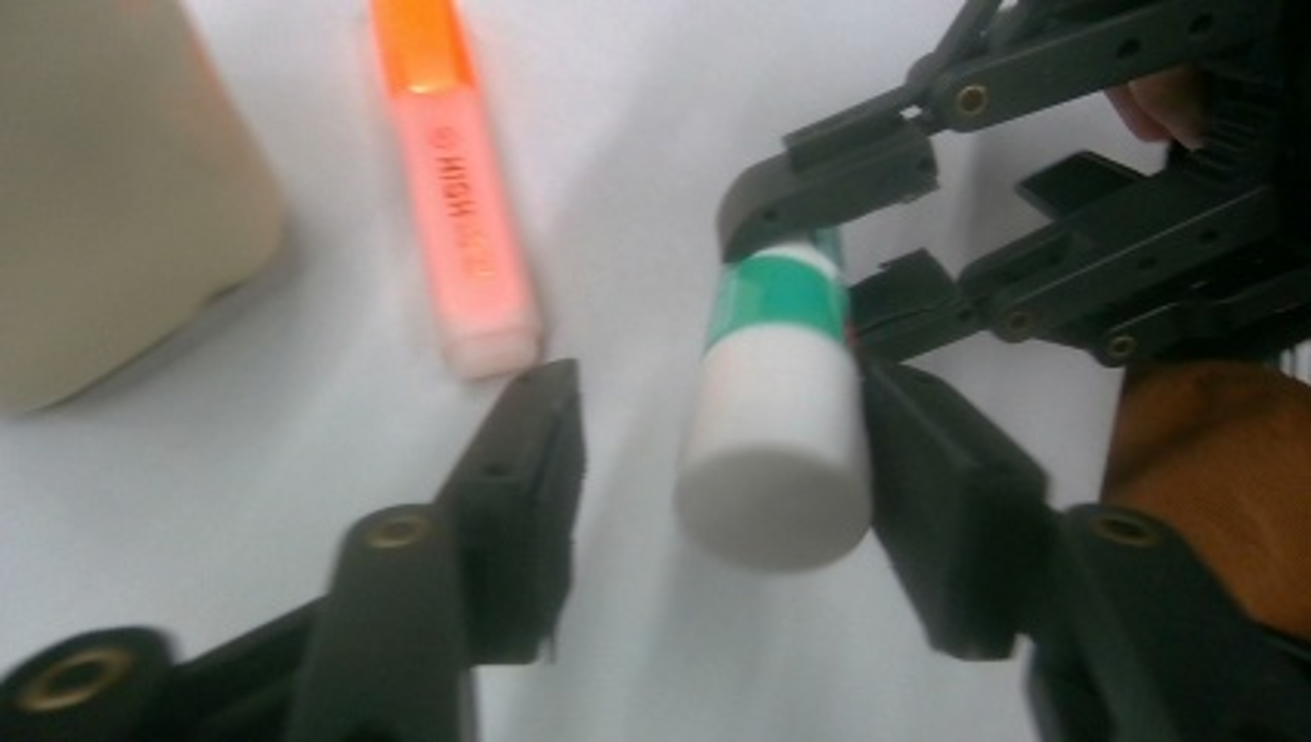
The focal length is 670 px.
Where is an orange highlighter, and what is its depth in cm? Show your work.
Position in the image: (465, 202)
Edge pixels: (410, 194), (500, 172)
Size in the image = sqrt((500 - 410)**2 + (194 - 172)**2) = 93 px
True size ~ 2.4 cm
Depth = focal length * true size / size in the image = 670 * 2.4 / 93 = 17.3 cm
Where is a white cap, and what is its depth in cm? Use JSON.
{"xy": [774, 465], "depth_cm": 8.0}
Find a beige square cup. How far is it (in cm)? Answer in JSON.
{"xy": [109, 202], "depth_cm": 11.6}
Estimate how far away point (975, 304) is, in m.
0.14
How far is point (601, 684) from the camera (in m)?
0.15
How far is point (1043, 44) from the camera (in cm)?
10.5
